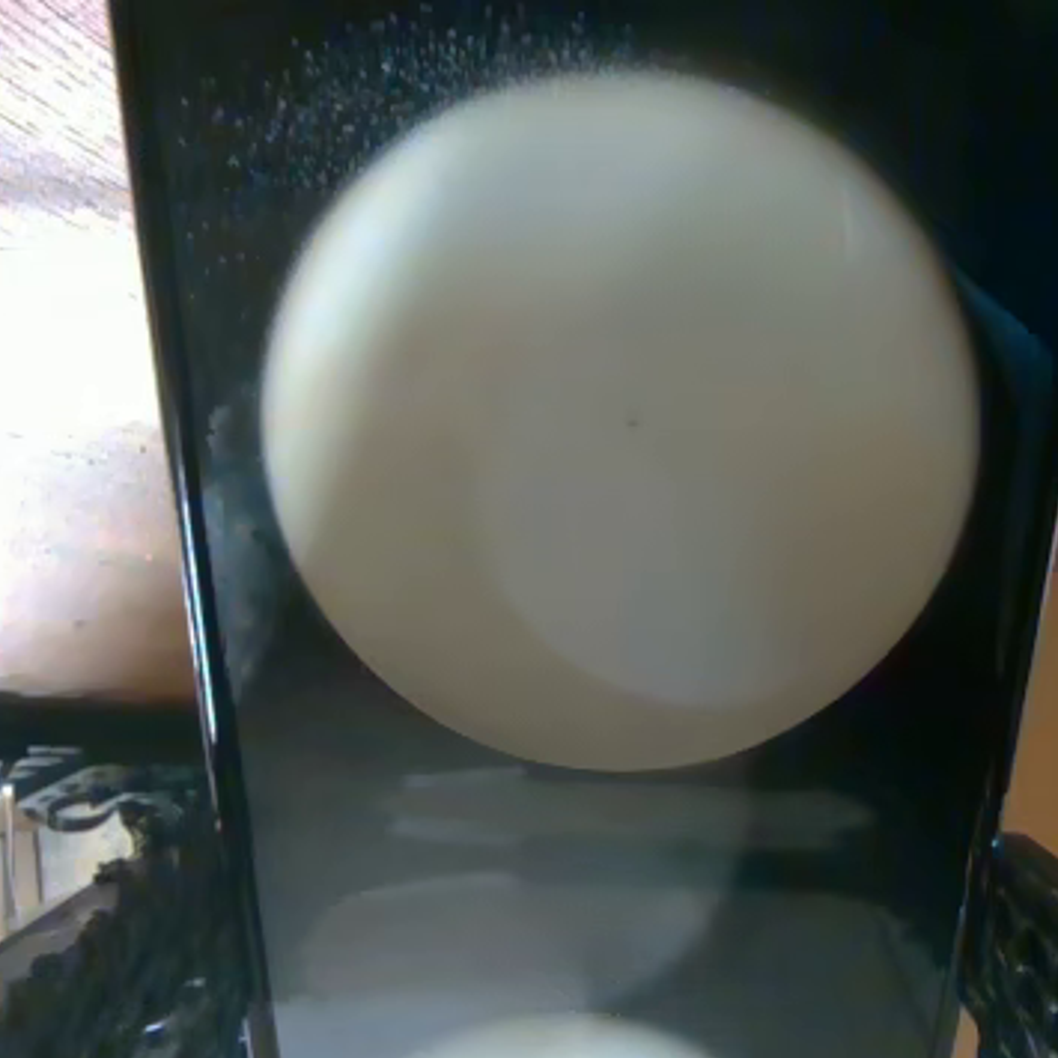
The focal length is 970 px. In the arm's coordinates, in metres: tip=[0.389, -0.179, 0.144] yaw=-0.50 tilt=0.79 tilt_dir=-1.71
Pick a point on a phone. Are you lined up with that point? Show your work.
Phone: at (624, 537)
Where the gripper would land if lowered vertically: (614, 880)
Gap right in the picture ≈ 0.008 m
Gap up in the picture ≈ 0.026 m
Picture right, in the arm's axes = (cos(yaw), sin(yaw)) = (cos(-0.50), sin(-0.50)) = (0.878, -0.479)
Picture up, in the arm's axes = (-sin(yaw), cos(yaw)) = (0.479, 0.878)
Move = gap right * picture right + gap up * picture up = 0.008 * (0.878, -0.479) + 0.026 * (0.479, 0.878) = (0.019, 0.019) m
Goal = tip + move = (0.389, -0.179) + (0.019, 0.019) = (0.408, -0.160) m
Distance to move = sqrt(0.019^2 + 0.019^2) = 0.027 m
Lined up (within 0.02 m)? 0.027 >= 0.02, so no
